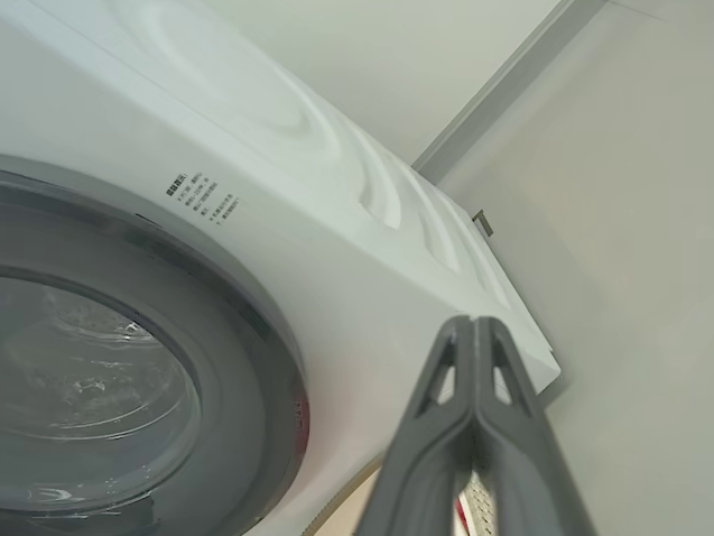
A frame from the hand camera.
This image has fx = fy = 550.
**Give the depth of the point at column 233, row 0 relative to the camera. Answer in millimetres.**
Close to 878mm.

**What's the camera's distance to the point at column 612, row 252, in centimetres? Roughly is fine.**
That's 65cm.

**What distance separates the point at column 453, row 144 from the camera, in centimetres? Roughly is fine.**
103cm or so.

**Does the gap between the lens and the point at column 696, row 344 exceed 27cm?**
Yes

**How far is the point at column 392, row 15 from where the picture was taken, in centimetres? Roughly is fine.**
I'd estimate 90cm.

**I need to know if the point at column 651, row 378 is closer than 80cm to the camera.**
Yes

